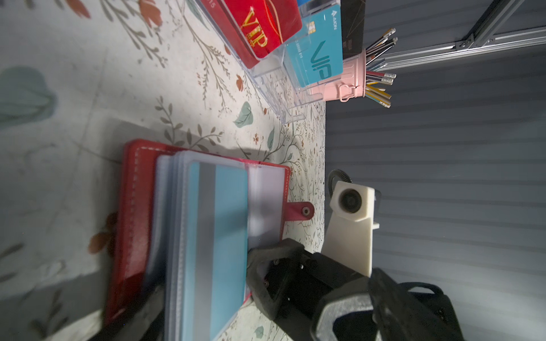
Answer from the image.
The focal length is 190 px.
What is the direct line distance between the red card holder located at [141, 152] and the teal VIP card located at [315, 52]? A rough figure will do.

around 20 centimetres

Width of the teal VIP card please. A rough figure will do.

around 5 centimetres

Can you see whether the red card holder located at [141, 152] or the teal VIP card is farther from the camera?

the teal VIP card

